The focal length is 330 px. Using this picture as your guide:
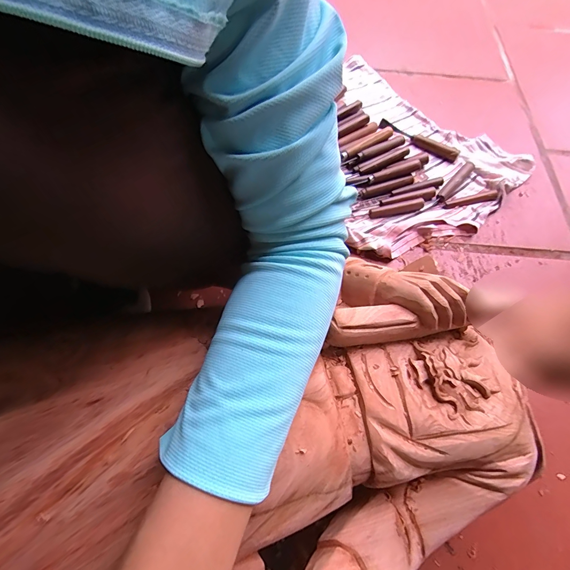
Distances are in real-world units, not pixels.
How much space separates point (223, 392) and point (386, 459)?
0.415 ft

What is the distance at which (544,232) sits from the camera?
0.648 metres

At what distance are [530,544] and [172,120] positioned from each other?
599mm

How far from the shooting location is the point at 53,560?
0.188 m

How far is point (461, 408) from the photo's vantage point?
23.2cm

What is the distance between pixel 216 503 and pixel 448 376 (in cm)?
17.2

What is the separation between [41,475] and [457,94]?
1185mm

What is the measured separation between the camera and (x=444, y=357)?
0.768 ft

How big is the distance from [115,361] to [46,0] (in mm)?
198

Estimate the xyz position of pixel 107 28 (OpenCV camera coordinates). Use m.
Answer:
(-0.049, -0.072, 0.091)

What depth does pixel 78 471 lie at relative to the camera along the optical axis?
0.199 m

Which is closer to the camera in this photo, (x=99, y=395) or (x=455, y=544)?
(x=99, y=395)

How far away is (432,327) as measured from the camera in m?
0.236

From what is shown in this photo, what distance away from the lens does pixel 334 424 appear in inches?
8.49

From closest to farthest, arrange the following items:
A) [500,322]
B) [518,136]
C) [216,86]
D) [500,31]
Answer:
[216,86]
[500,322]
[518,136]
[500,31]

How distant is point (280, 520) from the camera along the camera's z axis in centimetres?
21.2

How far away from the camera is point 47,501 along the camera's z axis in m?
0.195

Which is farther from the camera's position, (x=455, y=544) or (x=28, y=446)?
(x=455, y=544)

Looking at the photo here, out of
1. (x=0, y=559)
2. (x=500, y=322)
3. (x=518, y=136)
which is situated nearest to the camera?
(x=0, y=559)

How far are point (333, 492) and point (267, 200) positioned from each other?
0.614 ft

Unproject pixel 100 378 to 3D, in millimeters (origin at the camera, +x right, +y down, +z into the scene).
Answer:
(-125, 63, 221)

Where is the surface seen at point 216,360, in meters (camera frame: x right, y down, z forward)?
(-0.036, 0.040, 0.174)

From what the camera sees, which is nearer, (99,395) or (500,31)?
(99,395)
